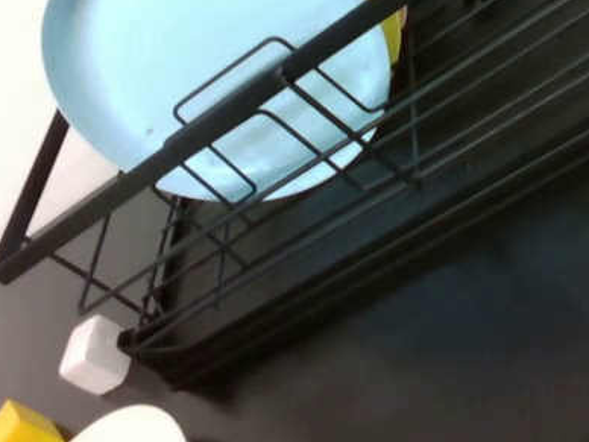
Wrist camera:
[request] left or right: which way must the small white block located at (96, 365) shift to be centred horizontally in the frame?
[reply] right
[request] Is the width of the small white block located at (96, 365) smaller than 0.07 m? Reply YES or NO.
[reply] YES
